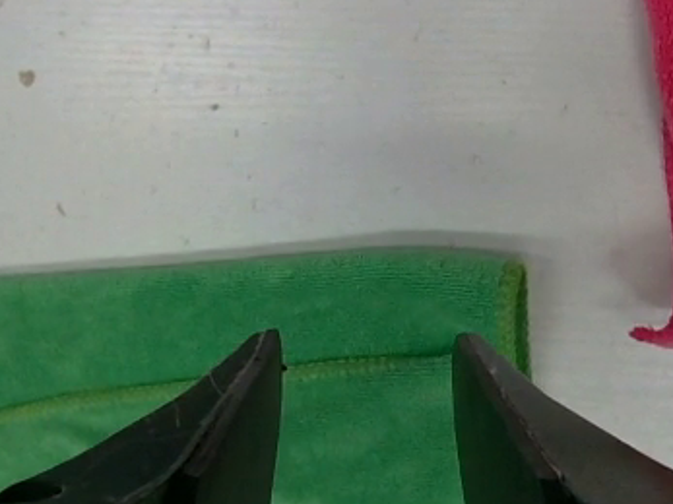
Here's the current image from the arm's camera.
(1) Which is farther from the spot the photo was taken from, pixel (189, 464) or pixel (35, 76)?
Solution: pixel (35, 76)
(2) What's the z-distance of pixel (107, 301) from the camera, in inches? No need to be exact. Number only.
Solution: 11
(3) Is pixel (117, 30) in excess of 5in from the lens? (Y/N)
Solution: Y
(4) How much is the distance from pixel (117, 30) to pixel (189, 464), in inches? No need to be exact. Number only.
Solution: 8
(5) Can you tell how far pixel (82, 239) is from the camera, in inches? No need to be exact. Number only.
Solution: 11
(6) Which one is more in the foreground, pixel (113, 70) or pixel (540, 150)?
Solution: pixel (540, 150)
